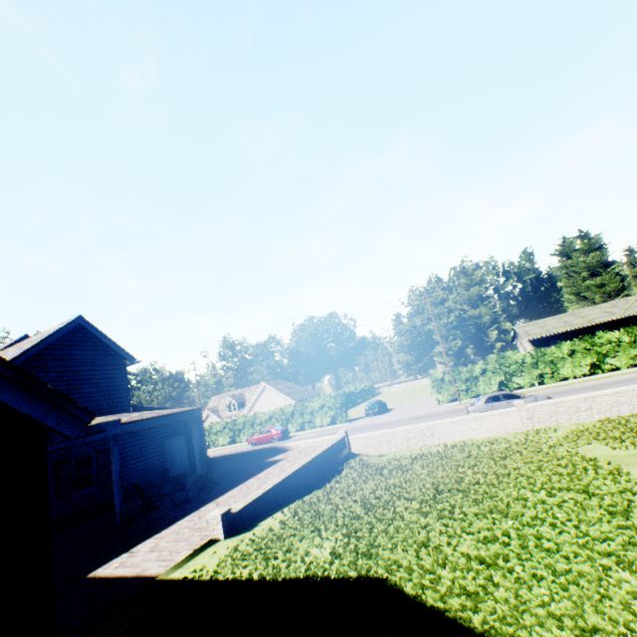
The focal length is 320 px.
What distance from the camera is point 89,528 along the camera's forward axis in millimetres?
11945

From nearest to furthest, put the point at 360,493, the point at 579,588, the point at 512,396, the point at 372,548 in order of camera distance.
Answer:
the point at 579,588 → the point at 372,548 → the point at 360,493 → the point at 512,396

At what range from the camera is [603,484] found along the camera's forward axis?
249 inches

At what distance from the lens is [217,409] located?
57.8 m

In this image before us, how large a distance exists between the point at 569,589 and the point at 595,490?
11.5 feet

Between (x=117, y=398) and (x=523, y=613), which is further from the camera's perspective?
(x=117, y=398)

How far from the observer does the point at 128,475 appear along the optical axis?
16406 mm

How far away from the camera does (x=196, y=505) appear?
37.9 ft

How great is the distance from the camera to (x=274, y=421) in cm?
4006

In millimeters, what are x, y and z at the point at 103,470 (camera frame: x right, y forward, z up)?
(-10397, 15367, -7323)

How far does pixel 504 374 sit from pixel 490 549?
29636mm

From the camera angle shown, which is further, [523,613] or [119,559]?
[119,559]

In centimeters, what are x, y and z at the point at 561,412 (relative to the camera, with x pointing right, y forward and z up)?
(1205, 1577, -466)

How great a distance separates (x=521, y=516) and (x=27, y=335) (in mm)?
29279

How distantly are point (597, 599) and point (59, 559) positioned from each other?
1263cm

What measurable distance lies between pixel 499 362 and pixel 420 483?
87.4 feet

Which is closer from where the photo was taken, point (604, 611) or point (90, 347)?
point (604, 611)

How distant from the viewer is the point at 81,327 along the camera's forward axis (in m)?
16.4

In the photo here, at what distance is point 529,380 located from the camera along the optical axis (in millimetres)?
29781

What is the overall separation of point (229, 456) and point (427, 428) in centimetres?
1234

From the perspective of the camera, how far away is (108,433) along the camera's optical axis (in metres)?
11.3

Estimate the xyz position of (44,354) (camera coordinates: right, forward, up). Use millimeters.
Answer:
(-12591, 14625, -1668)

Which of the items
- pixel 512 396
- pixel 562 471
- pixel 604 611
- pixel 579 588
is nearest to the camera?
pixel 604 611
